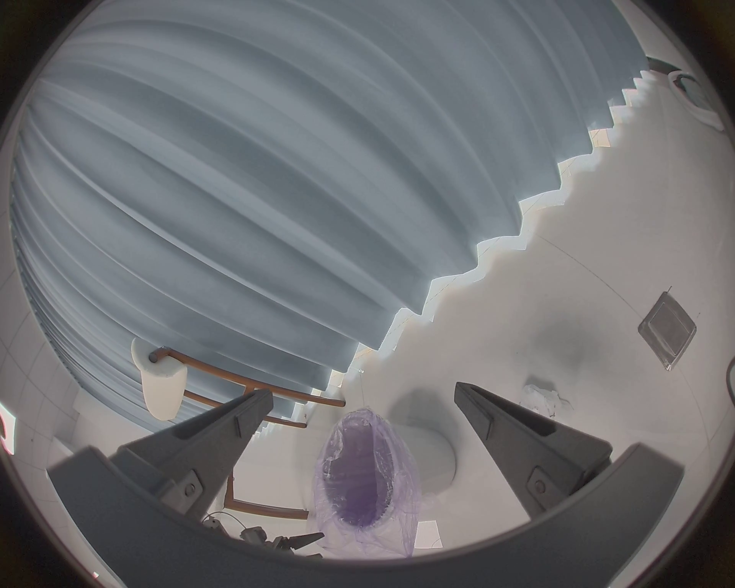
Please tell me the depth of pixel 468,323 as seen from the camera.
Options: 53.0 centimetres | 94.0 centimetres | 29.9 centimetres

53.0 centimetres

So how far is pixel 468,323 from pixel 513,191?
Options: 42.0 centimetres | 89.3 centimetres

42.0 centimetres

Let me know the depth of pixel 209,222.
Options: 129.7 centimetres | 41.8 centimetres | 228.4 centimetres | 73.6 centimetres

41.8 centimetres

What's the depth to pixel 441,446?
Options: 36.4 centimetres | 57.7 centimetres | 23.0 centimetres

36.4 centimetres

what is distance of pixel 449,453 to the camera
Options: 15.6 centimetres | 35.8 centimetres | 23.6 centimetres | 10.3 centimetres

35.8 centimetres

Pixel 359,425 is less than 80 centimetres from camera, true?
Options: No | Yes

Yes

